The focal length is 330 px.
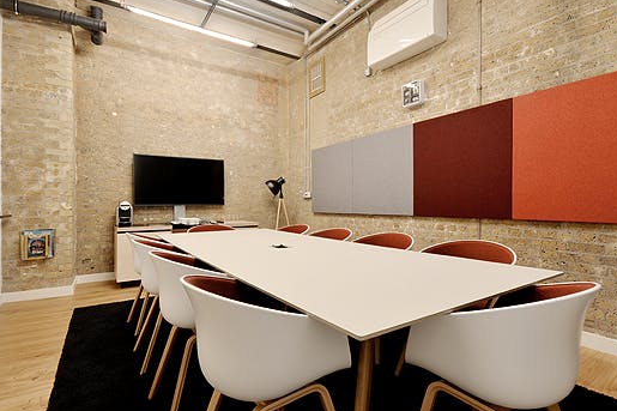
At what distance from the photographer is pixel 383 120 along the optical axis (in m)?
4.37

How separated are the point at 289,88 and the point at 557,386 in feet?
20.4

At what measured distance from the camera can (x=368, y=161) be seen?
4529 millimetres

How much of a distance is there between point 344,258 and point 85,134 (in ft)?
14.6

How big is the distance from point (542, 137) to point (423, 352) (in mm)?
2423

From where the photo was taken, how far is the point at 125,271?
4432 millimetres

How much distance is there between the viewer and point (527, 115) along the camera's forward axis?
2.80 metres

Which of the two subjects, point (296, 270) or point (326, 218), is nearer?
point (296, 270)

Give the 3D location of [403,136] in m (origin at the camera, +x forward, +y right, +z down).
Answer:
(4.02, 1.16, -0.85)

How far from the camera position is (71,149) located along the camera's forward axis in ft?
13.5

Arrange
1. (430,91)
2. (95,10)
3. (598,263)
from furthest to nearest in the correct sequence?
(95,10) > (430,91) > (598,263)

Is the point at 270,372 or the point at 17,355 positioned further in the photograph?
the point at 17,355

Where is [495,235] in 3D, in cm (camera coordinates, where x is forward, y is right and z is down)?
(314, 179, 28)

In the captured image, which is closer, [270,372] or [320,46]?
[270,372]

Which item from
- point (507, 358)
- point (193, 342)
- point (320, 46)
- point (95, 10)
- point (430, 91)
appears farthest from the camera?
point (320, 46)

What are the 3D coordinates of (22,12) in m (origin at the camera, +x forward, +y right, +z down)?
(3.72, -3.12, -2.11)

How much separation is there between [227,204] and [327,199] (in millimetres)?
1825

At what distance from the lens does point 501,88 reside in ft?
10.1

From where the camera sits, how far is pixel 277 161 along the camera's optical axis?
6442mm

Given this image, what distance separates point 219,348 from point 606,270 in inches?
112

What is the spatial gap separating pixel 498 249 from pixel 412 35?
8.73ft

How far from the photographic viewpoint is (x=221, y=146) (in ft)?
19.0

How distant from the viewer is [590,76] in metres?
2.46
